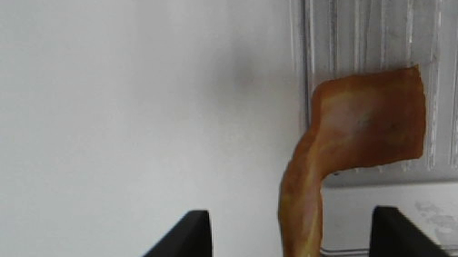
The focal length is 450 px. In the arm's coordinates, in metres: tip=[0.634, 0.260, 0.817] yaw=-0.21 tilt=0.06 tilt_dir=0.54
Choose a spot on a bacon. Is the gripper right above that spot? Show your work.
Bacon: at (350, 143)
Going straight down, the gripper lands at: (288, 239)
Error right in the image ≈ 0.032 m
Error up in the image ≈ -0.002 m
Image right, in the arm's axes = (cos(yaw), sin(yaw)) = (cos(-0.21), sin(-0.21)) = (0.978, -0.208)
Image up, in the arm's axes = (-sin(yaw), cos(yaw)) = (0.208, 0.978)
Move = error right · image right + error up · image up = 0.032 · (0.978, -0.208) + (-0.002) · (0.208, 0.978) = (0.031, -0.009) m
Target = tip + move = (0.634, 0.260) + (0.031, -0.009) = (0.665, 0.251) m
Length of the move = √(0.031² + (-0.009)²) = 0.032 m
Lined up (within 0.02 m)? 0.032 ≥ 0.02, so no
